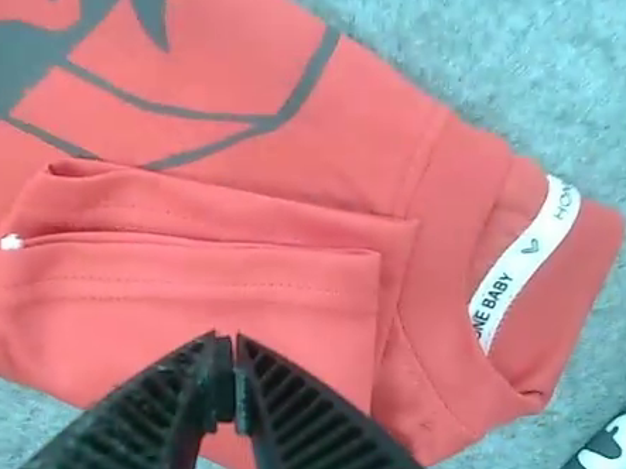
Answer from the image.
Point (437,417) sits 188mm from the camera.
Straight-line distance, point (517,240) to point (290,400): 97mm.
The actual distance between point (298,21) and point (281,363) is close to 96mm.
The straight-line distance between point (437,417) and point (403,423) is 10mm.
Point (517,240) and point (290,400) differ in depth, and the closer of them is point (290,400).
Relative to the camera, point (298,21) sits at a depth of 172mm.
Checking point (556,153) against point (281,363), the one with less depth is point (281,363).
